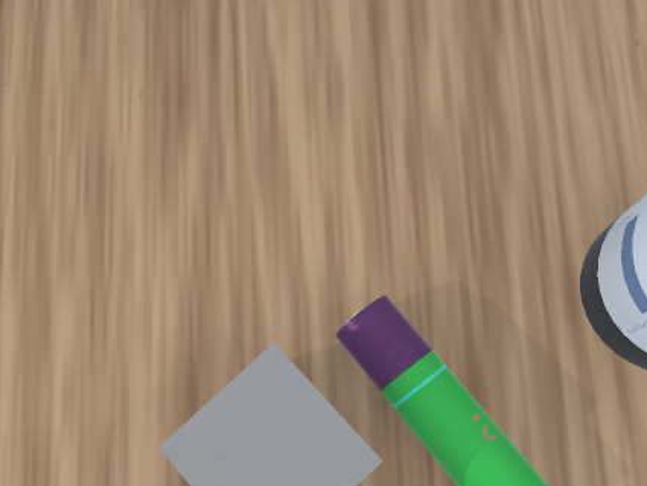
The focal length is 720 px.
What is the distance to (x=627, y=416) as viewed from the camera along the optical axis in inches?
8.04

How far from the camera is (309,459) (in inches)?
6.53

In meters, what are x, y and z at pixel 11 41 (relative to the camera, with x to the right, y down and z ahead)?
(-0.108, -0.069, 0.243)

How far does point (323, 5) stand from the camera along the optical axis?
24.2 cm

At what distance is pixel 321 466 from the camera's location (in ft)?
0.543

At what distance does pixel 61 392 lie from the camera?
0.685 ft

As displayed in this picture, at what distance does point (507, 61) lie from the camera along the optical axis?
23.5 cm

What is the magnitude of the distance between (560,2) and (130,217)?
0.493 ft

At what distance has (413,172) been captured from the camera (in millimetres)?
225

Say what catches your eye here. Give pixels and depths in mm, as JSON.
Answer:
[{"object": "battery", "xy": [442, 413], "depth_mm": 188}, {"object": "block", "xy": [270, 447], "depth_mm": 167}]

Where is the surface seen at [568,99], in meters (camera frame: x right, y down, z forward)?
(0.073, -0.042, 0.231)

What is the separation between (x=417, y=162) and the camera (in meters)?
0.226
